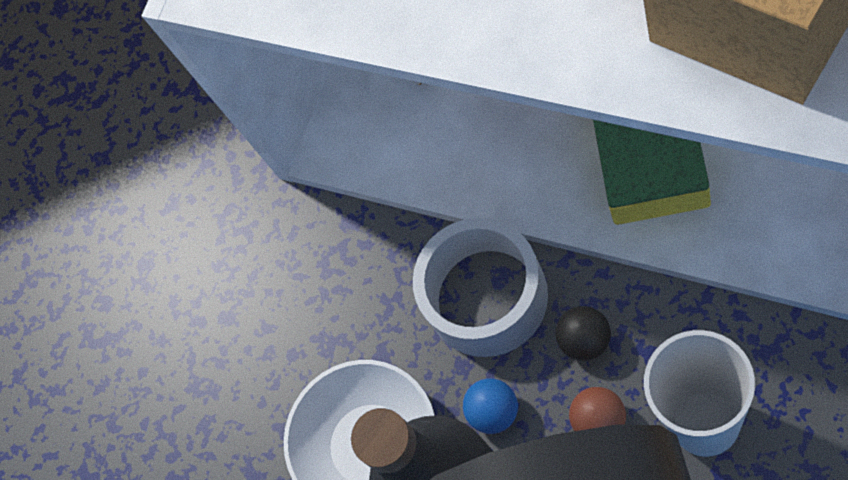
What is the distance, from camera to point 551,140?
1.009 meters

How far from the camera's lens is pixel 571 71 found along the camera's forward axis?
0.743 metres

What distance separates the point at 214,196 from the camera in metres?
1.076

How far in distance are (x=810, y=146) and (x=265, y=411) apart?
0.483 meters

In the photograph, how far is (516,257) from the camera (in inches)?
38.96

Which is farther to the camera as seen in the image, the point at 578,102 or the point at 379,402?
the point at 379,402

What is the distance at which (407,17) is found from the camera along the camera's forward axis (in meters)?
0.782

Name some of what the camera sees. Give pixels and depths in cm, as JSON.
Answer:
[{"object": "ball", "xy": [490, 406], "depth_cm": 91.6}]

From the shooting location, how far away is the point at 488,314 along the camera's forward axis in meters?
0.982

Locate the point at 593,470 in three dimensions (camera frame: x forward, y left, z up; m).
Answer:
(0.413, -0.054, -0.073)

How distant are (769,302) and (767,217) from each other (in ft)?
0.205

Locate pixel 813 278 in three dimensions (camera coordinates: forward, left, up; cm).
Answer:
(92.2, -27.7, -2.7)

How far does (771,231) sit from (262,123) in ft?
1.272

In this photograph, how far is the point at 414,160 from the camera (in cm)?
103.0

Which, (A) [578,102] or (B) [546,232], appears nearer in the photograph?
(A) [578,102]

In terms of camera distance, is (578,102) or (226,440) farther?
(226,440)

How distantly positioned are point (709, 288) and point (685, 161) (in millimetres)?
96

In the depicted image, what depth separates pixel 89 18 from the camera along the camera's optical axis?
117.2cm
